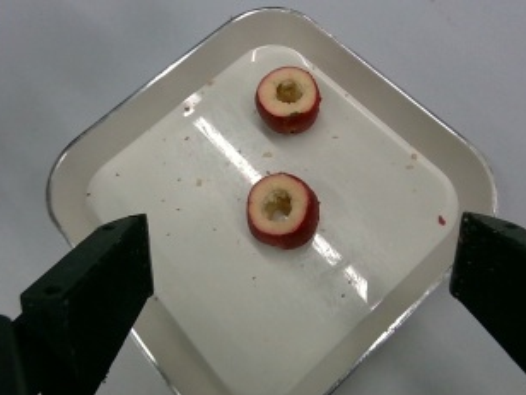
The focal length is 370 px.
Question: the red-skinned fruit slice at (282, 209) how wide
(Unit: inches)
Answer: 1.1

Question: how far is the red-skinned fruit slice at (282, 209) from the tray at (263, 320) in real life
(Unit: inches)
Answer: 1.8

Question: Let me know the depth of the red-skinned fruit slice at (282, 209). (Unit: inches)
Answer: 6.0

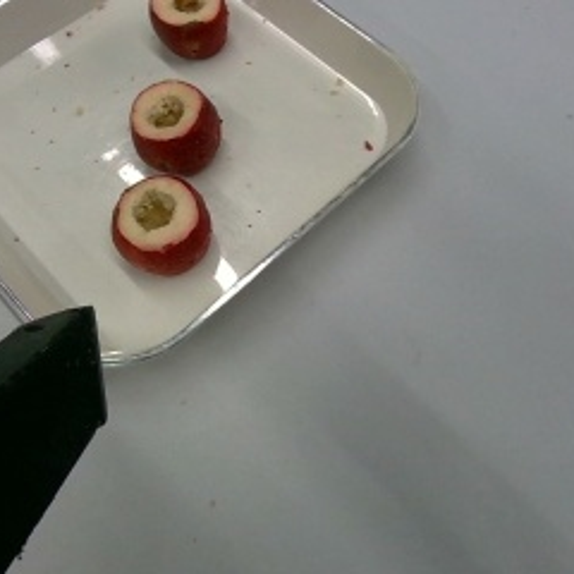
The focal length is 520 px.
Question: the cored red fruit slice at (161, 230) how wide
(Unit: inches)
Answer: 1.1

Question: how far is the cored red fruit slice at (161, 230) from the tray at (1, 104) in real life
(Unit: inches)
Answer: 3.9

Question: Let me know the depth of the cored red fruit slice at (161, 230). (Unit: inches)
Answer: 6.1

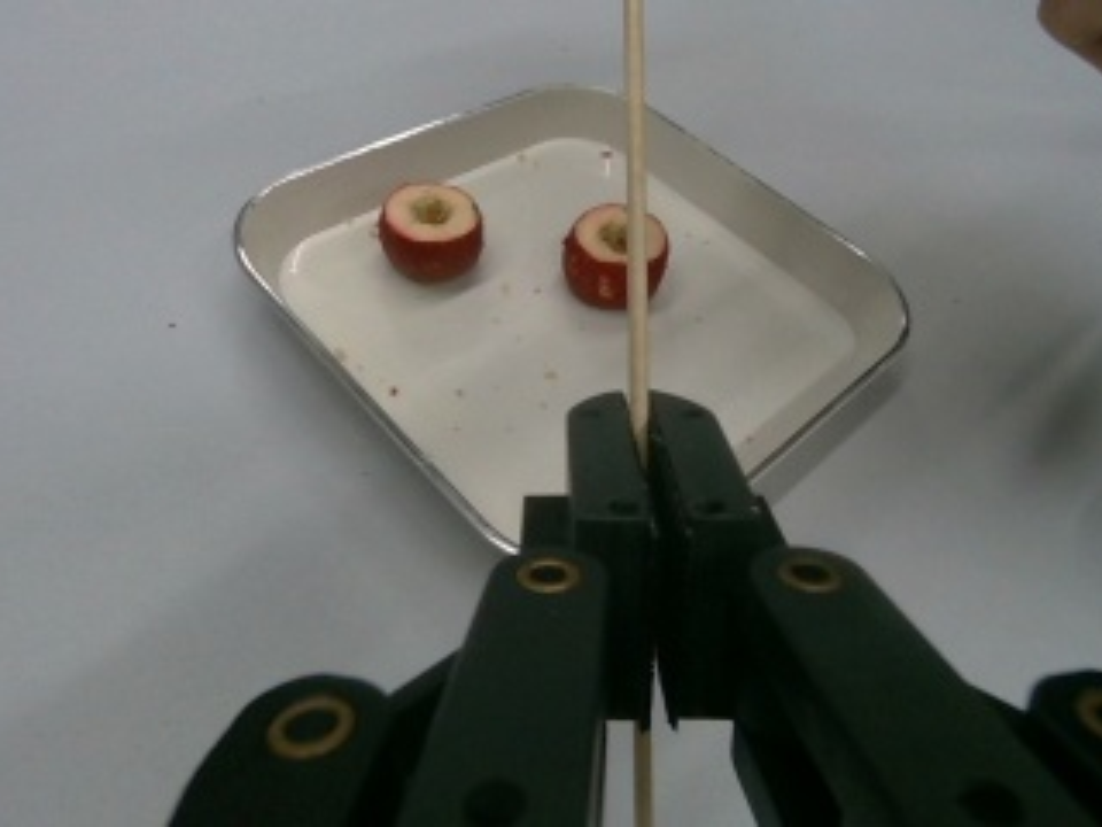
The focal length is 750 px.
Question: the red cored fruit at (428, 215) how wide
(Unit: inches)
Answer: 1.1

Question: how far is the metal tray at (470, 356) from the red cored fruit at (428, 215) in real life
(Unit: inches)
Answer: 1.8

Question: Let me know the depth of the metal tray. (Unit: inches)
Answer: 7.9

